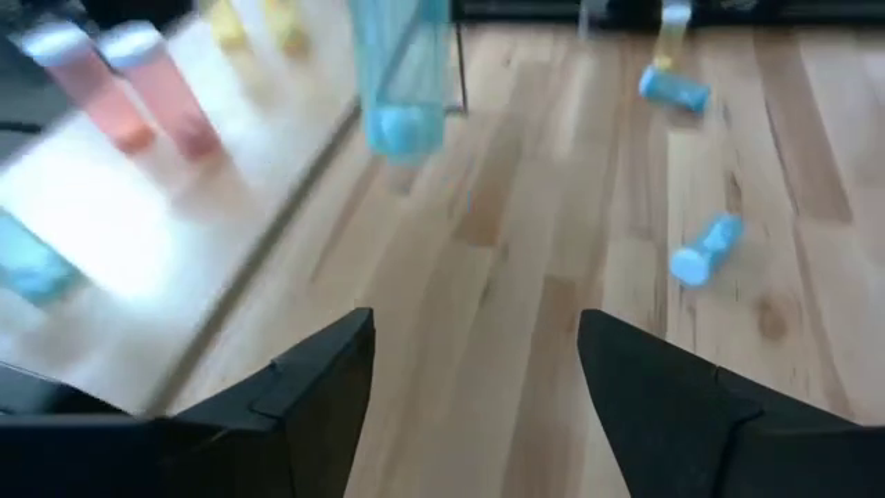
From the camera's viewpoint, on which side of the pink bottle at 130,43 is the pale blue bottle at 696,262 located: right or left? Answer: right
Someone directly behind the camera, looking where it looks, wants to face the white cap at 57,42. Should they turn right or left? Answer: left
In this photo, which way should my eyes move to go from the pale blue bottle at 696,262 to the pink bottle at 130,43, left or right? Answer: left
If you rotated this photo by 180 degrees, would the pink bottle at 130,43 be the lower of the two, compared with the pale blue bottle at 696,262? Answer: yes
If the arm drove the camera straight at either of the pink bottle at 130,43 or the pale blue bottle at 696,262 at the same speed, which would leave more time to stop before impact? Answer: the pale blue bottle
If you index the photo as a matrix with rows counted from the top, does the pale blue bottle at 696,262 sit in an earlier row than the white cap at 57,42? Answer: no
